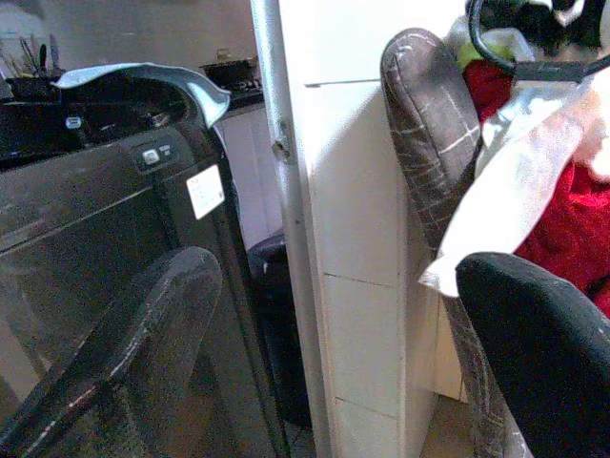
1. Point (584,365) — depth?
Approx. 2.4 in
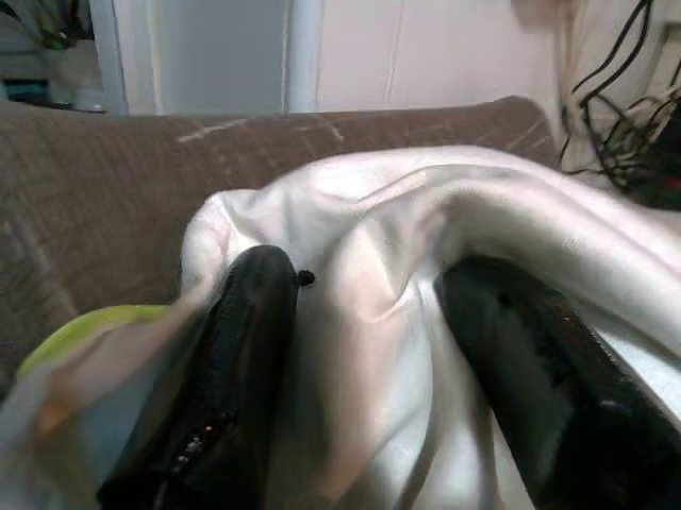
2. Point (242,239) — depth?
Approx. 4.1 in
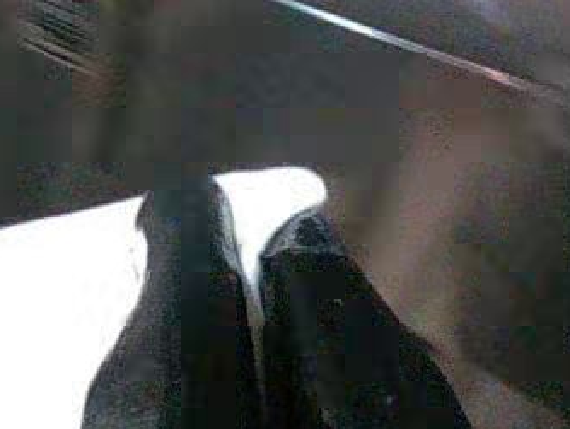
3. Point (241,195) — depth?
Approx. 3.6 in
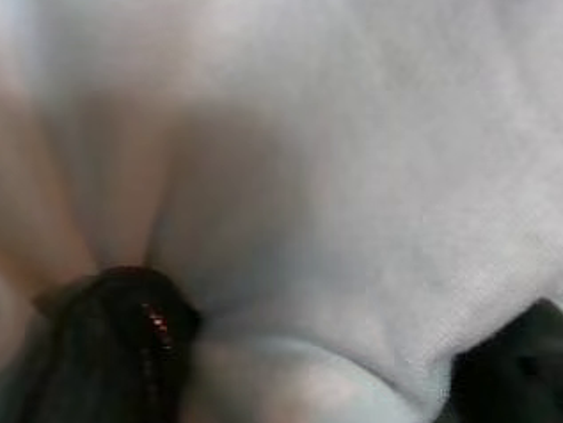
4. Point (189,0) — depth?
Approx. 3.1 in
